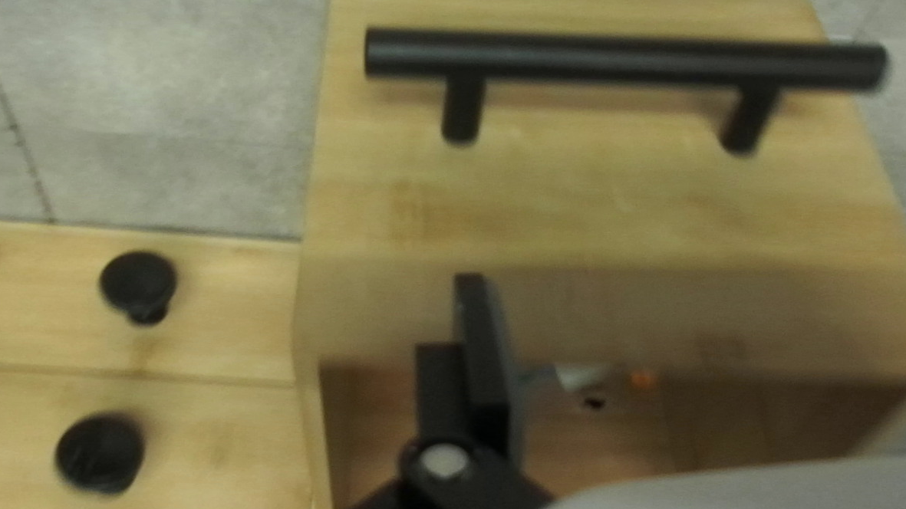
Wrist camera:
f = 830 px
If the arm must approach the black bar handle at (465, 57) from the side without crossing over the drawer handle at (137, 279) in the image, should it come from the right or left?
right
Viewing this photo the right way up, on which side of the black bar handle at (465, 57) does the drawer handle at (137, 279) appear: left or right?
left
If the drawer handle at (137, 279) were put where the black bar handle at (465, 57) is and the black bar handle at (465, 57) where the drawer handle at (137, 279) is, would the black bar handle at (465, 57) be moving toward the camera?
no
